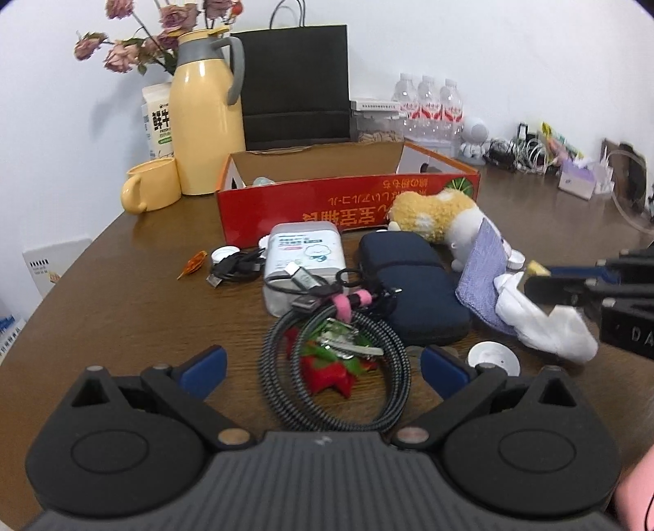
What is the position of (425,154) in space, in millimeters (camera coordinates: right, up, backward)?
(172, 203, -475)

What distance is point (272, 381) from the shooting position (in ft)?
0.485

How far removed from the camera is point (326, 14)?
0.552 meters

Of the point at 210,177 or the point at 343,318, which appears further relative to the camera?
the point at 210,177

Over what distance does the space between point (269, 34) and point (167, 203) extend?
1.367 ft

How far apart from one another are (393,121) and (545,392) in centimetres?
64.7

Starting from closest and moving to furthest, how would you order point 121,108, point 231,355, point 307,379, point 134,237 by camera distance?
1. point 307,379
2. point 231,355
3. point 134,237
4. point 121,108

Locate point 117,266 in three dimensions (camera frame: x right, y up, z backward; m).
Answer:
(-0.261, 0.007, -0.321)

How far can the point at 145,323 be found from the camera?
0.236m

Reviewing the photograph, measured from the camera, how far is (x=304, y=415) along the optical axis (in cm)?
14.2

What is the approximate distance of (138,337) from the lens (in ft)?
0.727

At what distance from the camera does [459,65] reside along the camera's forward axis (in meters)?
0.637

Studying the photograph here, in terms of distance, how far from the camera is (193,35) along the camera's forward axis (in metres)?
0.376

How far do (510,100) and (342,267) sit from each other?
88.7 centimetres

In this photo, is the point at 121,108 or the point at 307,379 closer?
the point at 307,379

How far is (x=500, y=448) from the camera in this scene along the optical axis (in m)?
0.049

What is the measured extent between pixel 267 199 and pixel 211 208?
192 mm

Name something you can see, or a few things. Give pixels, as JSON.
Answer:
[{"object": "coiled grey braided cable", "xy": [339, 376]}]
